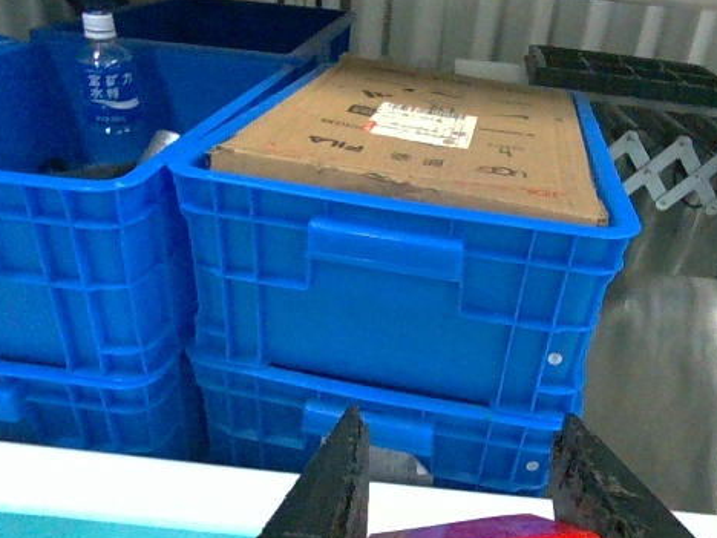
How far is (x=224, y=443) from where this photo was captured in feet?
1.769

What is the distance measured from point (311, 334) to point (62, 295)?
0.175 m

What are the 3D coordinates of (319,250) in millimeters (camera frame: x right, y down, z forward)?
(-26, -12, 409)

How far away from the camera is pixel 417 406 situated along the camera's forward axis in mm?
457

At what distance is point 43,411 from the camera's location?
0.497 m

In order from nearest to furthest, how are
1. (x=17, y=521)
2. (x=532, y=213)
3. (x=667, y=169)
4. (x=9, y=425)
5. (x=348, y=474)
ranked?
(x=348, y=474)
(x=17, y=521)
(x=532, y=213)
(x=9, y=425)
(x=667, y=169)

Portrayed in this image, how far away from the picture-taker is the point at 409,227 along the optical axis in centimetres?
40.0

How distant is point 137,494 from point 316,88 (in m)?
0.420

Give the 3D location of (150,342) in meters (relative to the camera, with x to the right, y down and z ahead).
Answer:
(-0.154, 0.055, 0.466)

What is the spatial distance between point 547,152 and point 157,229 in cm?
33.6

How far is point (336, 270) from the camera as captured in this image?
43.0 centimetres

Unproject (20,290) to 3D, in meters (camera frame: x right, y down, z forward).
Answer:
(-0.235, 0.016, 0.445)

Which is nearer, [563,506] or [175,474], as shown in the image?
[563,506]

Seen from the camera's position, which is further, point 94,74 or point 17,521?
point 94,74

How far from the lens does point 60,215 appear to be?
16.03 inches

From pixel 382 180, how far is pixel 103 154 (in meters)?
0.448

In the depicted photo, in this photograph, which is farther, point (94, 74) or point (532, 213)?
point (94, 74)

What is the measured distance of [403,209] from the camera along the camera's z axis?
0.393 m

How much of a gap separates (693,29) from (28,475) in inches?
73.80

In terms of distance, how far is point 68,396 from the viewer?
0.486 m

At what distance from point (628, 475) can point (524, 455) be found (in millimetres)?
420

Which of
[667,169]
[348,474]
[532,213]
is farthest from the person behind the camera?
[667,169]

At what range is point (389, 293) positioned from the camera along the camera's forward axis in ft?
1.412
